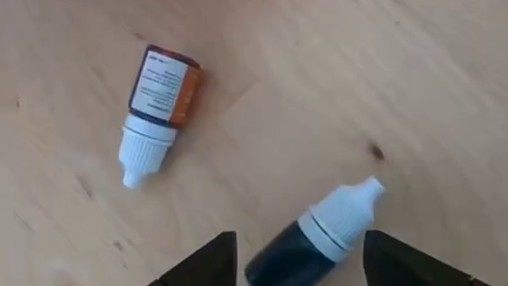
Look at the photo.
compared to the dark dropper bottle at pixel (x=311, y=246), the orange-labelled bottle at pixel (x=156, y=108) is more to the left in this shot.
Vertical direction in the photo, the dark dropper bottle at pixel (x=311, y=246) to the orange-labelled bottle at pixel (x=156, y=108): up.
